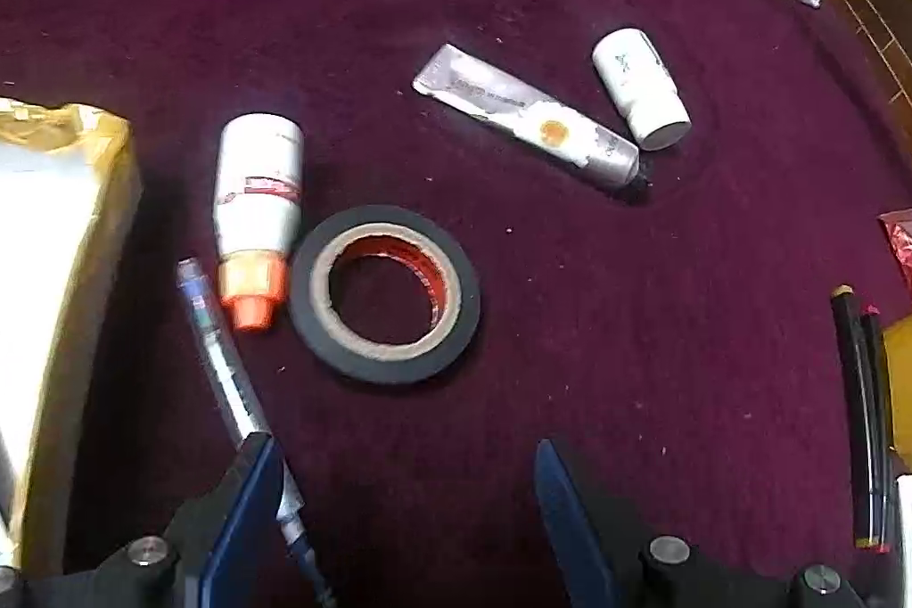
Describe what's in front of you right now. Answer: I'm looking down at a dark purple cloth surface with small items spread over it, including bottles, a squeeze tube, a roll of tape and some pens or markers. A box-like object with shiny tan tape on its edges is on the left, and my two gripper fingers show at the bottom.
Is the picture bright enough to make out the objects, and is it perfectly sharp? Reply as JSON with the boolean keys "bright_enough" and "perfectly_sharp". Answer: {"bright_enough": true, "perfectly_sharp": false}
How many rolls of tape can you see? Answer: One
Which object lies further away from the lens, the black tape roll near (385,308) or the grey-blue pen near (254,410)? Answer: The black tape roll.
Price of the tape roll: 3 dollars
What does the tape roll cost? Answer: 3 dollars
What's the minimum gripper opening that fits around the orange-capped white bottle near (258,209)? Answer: 2.7 cm.
